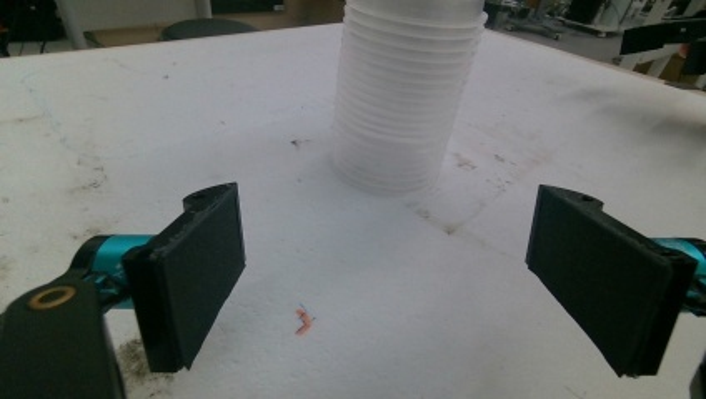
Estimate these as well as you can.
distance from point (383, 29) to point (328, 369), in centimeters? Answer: 14.4
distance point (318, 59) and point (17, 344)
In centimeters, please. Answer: 38.9
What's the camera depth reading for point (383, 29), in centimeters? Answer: 16.4
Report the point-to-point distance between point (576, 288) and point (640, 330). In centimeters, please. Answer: 1.7
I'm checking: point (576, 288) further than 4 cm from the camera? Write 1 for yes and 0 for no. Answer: 1
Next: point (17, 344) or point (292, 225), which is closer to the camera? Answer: point (17, 344)
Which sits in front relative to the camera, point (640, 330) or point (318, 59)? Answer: point (640, 330)
